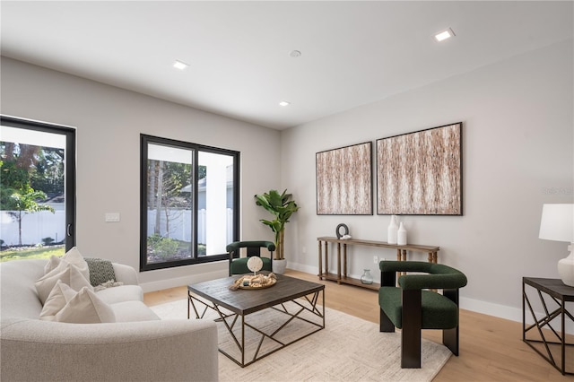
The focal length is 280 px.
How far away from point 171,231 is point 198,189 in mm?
834

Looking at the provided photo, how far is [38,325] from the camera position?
3.31ft

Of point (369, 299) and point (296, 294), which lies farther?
point (369, 299)

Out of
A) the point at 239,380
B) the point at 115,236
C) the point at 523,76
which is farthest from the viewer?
the point at 115,236

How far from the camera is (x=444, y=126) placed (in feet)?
11.9

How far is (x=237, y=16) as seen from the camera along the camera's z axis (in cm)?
248

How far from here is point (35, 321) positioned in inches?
41.2

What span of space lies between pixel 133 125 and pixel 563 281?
513cm

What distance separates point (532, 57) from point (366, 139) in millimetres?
2127

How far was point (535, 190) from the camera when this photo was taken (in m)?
2.99

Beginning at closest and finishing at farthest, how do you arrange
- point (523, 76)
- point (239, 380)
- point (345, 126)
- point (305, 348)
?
point (239, 380), point (305, 348), point (523, 76), point (345, 126)

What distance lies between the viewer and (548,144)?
9.61ft

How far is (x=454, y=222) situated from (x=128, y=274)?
12.4ft

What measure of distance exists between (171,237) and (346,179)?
3.02 m

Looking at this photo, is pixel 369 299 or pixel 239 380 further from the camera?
pixel 369 299

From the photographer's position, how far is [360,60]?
3227 millimetres

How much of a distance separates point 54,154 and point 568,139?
5747 millimetres

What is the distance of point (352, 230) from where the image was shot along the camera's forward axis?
471 cm

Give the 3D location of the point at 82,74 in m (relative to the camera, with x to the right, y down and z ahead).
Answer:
(-2.58, -1.46, 3.57)

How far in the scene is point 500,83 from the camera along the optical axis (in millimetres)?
3238

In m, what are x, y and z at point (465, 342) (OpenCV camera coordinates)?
(1.62, 1.38, 2.58)

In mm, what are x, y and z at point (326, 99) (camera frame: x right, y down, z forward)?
(620, -1414, 4402)

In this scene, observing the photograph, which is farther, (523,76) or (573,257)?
(523,76)
